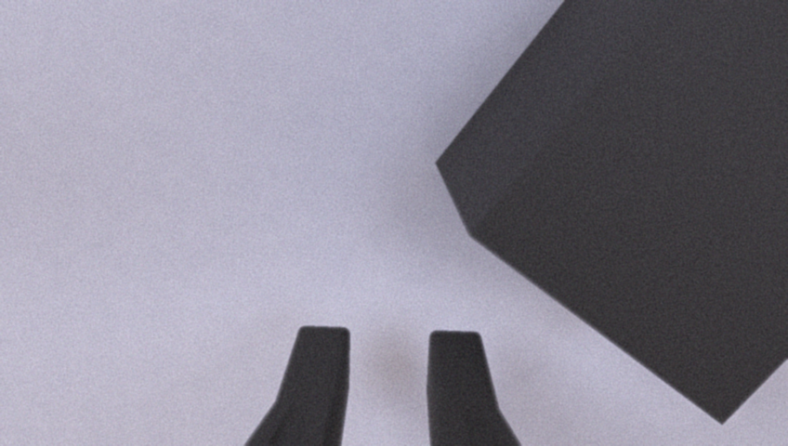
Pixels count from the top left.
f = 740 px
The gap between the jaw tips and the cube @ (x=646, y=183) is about 2.2 inches.
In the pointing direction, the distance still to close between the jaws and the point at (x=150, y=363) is 0.8 inches.
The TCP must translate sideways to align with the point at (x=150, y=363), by 2.0 inches left.
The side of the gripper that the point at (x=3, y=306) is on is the left.
